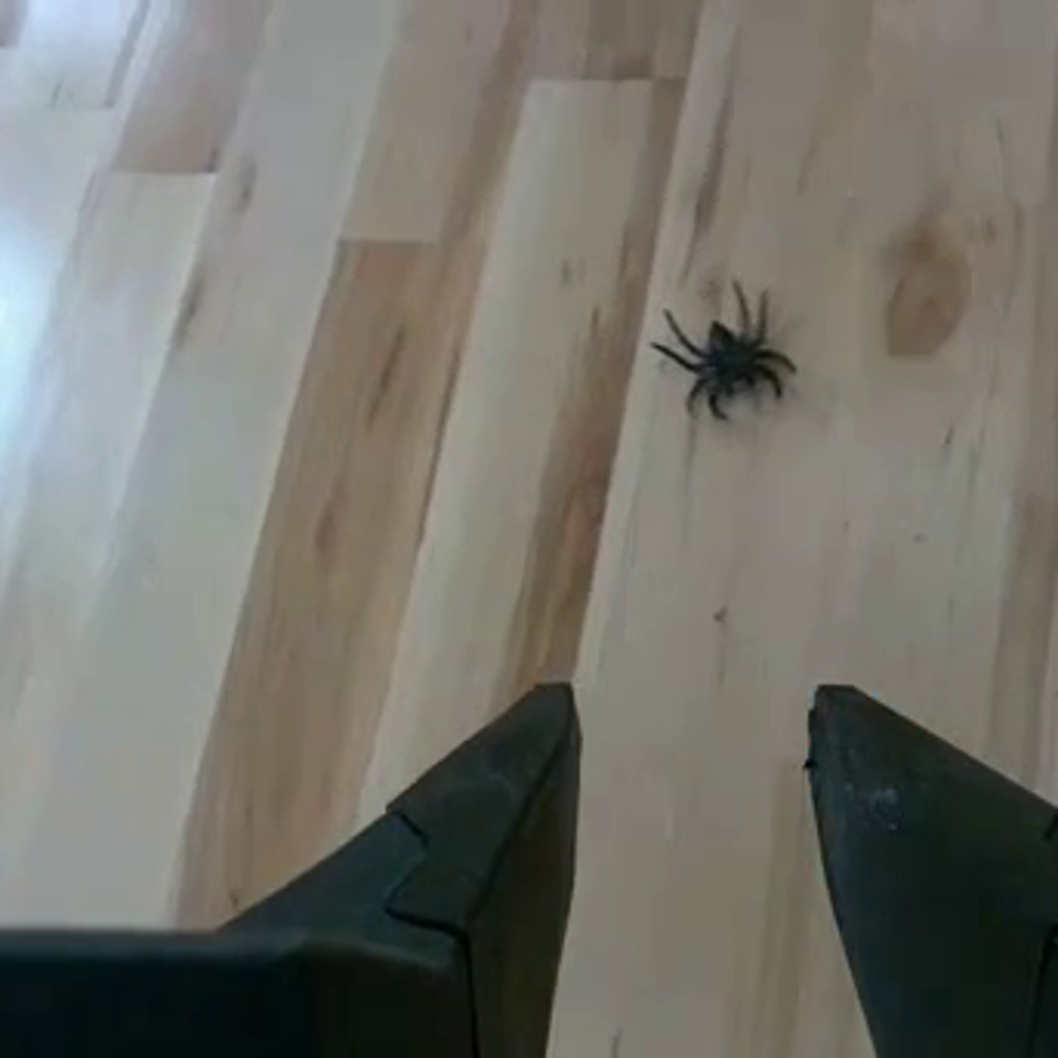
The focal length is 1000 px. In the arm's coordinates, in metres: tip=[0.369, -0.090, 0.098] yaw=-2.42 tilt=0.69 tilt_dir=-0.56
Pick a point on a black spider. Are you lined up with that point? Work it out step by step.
Black spider: pixel (735, 365)
Spot straight below the gripper: (782, 804)
Offset right in the picture ≈ -0.005 m
Offset up in the picture ≈ 0.099 m
Picture right, in the arm's axes = (cos(yaw), sin(yaw)) = (cos(-2.42), sin(-2.42)) = (-0.751, -0.661)
Picture up, in the arm's axes = (-sin(yaw), cos(yaw)) = (0.661, -0.751)
Move = offset right × picture right + offset up × picture up = -0.005 × (-0.751, -0.661) + 0.099 × (0.661, -0.751) = (0.069, -0.071) m
Goal = tip + move = (0.369, -0.090) + (0.069, -0.071) = (0.438, -0.161) m
Distance to move = √(0.069² + (-0.071)²) = 0.099 m
Lined up (within 0.02 m)? 0.099 ≥ 0.02, so no
